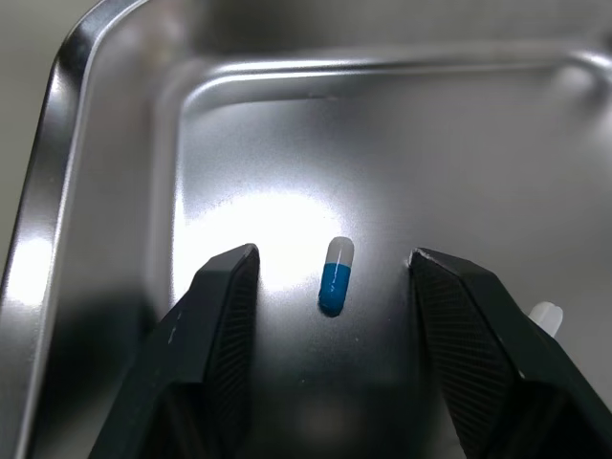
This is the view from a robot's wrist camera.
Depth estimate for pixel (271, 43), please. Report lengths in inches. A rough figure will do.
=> 5 inches.
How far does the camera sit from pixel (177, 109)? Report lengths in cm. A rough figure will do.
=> 12 centimetres.
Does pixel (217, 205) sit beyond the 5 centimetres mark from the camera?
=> Yes.
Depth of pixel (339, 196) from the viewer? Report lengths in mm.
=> 114 millimetres.
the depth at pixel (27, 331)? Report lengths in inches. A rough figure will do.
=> 3 inches.
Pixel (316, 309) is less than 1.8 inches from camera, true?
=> No.
